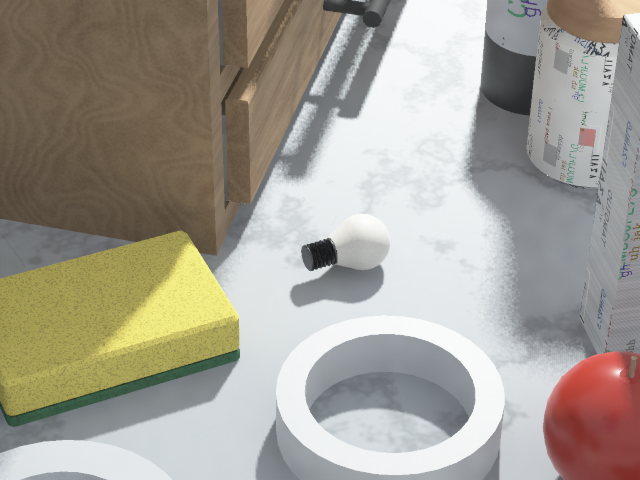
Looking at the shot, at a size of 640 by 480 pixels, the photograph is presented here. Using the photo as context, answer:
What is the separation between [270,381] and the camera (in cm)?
76.7

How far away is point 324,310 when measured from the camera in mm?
807

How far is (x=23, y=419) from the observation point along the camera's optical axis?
74.0 centimetres

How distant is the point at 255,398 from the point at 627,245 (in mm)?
183

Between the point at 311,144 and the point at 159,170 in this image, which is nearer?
the point at 159,170

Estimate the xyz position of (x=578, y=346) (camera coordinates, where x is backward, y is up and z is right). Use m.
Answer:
(-0.788, -0.051, 0.124)

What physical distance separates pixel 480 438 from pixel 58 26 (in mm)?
277

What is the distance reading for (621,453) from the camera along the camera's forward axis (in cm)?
67.0

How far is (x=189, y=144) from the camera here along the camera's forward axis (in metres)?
0.80

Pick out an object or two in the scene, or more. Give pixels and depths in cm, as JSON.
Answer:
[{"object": "bulb", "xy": [350, 245], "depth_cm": 81.3}]

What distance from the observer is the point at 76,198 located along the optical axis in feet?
2.75

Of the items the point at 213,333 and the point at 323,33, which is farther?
the point at 323,33

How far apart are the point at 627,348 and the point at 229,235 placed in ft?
0.70

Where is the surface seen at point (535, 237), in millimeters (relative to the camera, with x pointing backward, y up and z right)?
(-853, 1, 112)

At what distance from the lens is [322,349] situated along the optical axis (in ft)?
2.46

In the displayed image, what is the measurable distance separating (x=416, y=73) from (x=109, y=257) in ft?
0.87

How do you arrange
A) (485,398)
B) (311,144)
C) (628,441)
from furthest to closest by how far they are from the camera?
(311,144) → (485,398) → (628,441)

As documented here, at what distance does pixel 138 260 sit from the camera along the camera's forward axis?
2.598 feet
